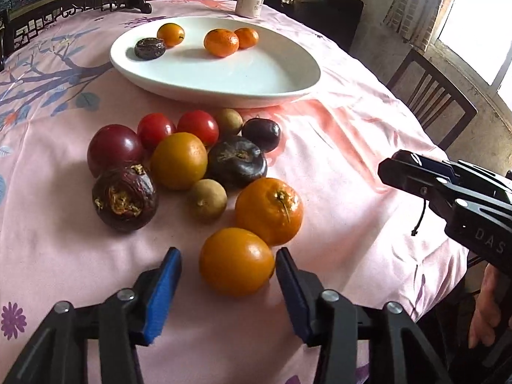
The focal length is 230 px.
Operator: Quick check: width of the smooth orange fruit in inches? Just the number.
Robot: 1.4
Operator: If I drew a straight line from the smooth orange fruit at (236, 261) to the white plate at (228, 77), how long would it be in inches? Just the number.
Robot: 8.1
Operator: which is deeper the smooth orange fruit or the white plate
Robot: white plate
